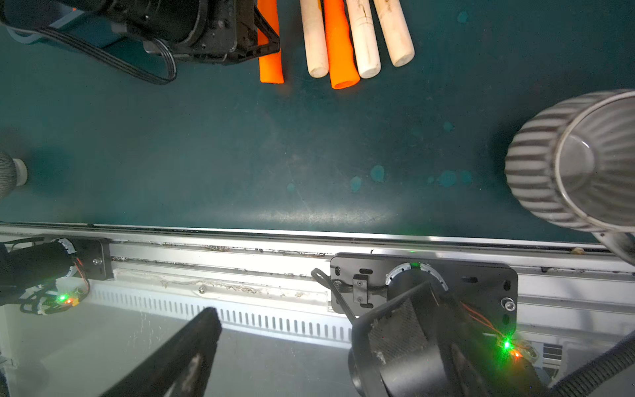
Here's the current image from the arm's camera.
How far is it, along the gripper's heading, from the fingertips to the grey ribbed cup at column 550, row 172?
Around 9.6 cm to go.
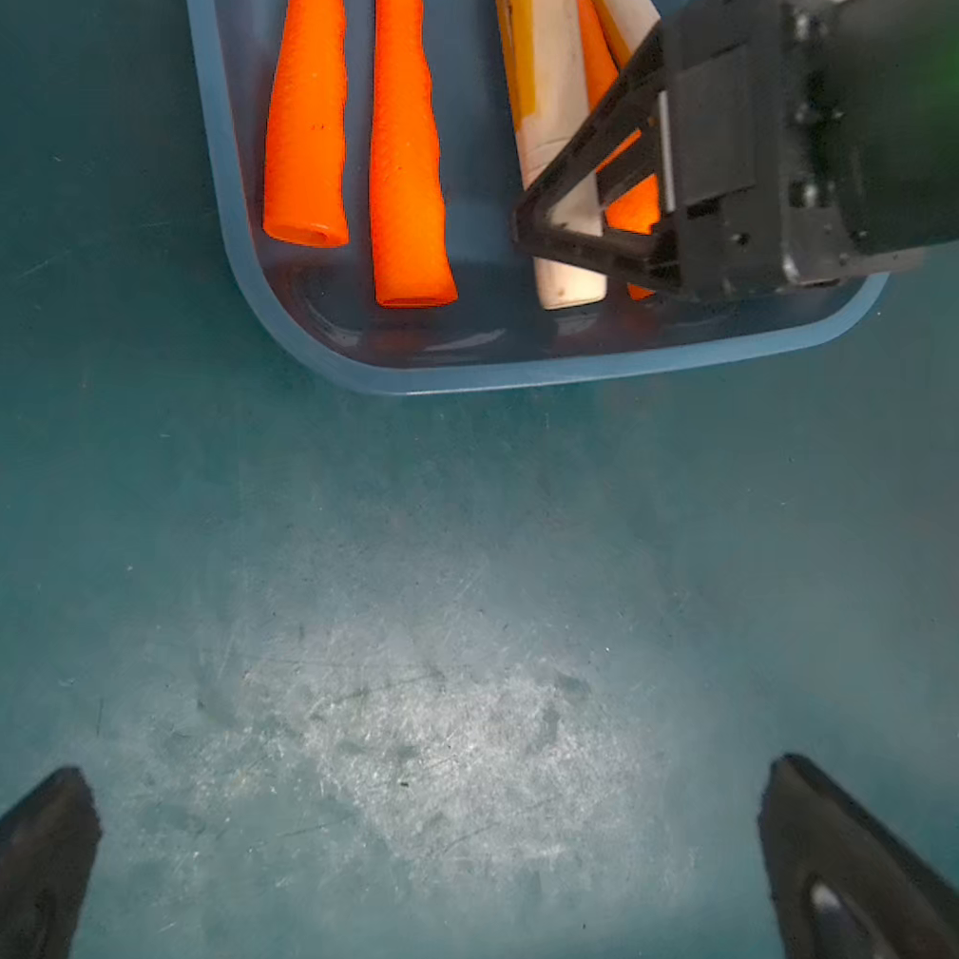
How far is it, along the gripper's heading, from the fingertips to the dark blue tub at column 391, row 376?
Around 12.2 cm to go.
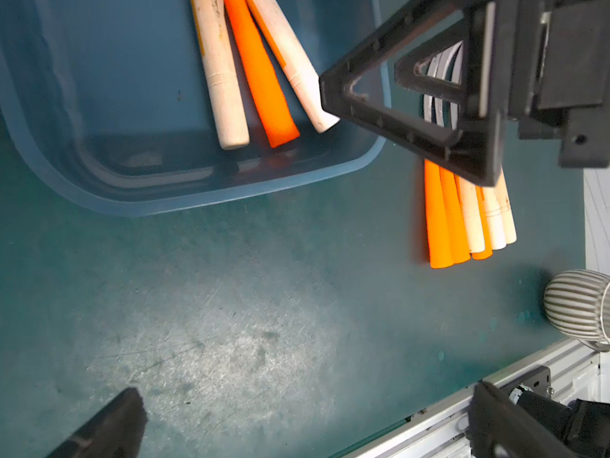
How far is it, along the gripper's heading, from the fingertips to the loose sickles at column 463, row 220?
Around 28.7 cm to go.
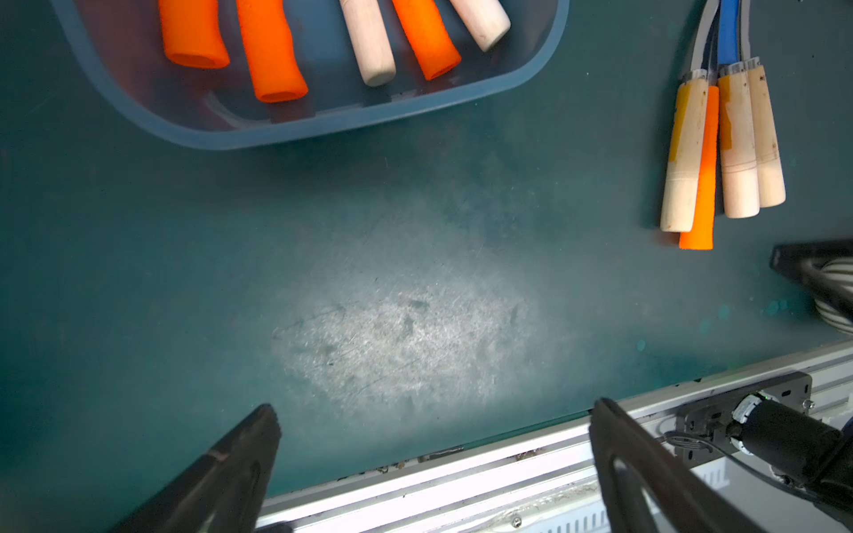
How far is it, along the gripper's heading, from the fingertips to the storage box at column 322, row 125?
Around 10.5 cm to go.
